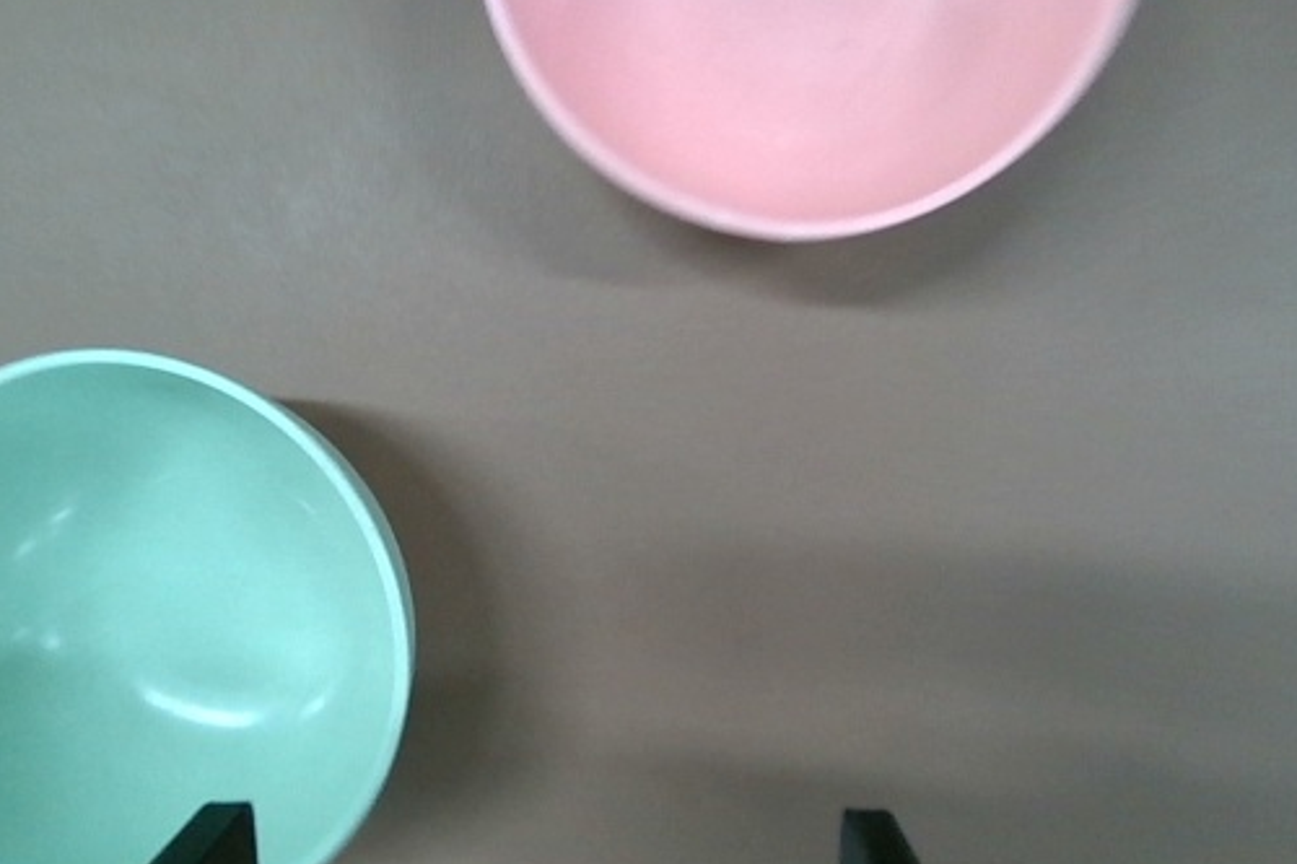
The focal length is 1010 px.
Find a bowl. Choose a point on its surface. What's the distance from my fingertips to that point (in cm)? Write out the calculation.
Where the fingertips would meet: at (557, 831), depth ≈ 16.4 cm
Bowl: at (792, 40), depth ≈ 24.6 cm
Forward = object depth − fingertip depth = 24.6 − 16.4 = 8.2 cm
Right of the fingertips ≈ 5.2 cm
Down from the fingertips ≈ -16.4 cm
Straight-line distance = √(forward² + right² + down²) = √(8.2² + 5.2² + (-16.4)²) = 19.1 cm
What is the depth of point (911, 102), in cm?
23.5
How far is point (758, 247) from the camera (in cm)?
26.0
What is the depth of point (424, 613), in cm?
27.7
